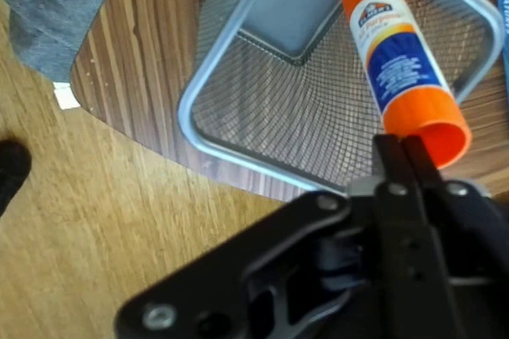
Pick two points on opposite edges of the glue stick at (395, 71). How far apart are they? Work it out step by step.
Physical size ≈ 2.6 cm
Endpoints: (369, 84), (431, 54)
Apparent size = √((431 − 369)² + (84 − 54)²) = 69 px
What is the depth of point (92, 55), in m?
0.26
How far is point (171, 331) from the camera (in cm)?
8.2
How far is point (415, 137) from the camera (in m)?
0.16
